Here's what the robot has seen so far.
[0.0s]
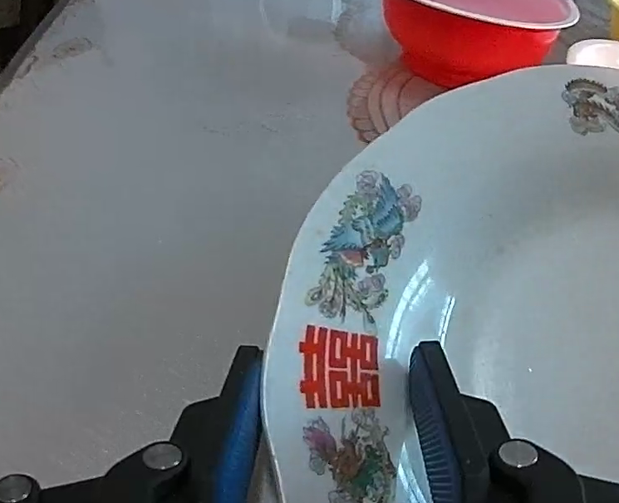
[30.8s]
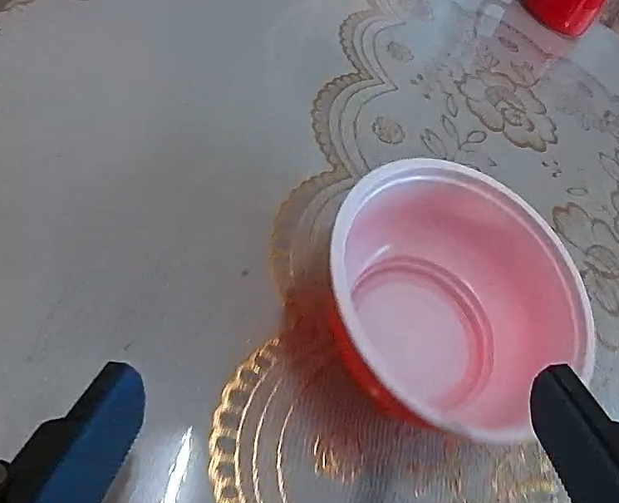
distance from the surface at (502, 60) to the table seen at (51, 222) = 36.9 cm.
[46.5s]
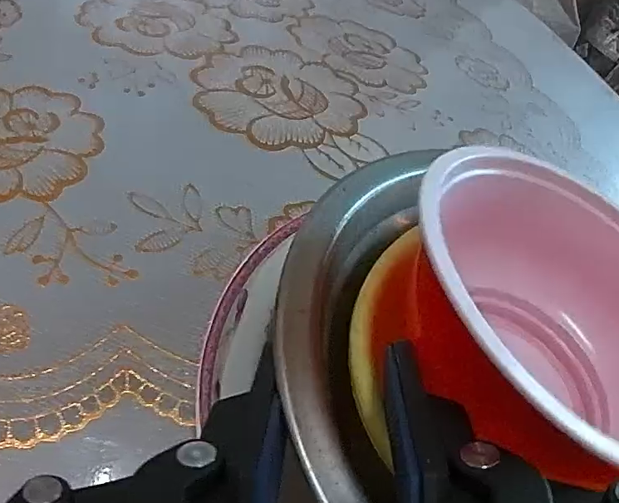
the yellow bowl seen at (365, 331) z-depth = 11.1 cm.
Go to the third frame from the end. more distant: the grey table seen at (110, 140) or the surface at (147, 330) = The grey table seen at (110, 140).
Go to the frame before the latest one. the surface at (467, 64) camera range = 36.7 cm.
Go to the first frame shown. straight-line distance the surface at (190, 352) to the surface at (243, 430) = 6.7 cm.
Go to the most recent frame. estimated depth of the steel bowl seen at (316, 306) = 11.1 cm.
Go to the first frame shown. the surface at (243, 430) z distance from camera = 9.2 cm.
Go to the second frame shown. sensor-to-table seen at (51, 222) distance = 19.1 cm.
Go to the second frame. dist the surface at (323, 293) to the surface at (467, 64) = 25.0 cm.
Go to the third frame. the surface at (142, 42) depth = 29.7 cm.
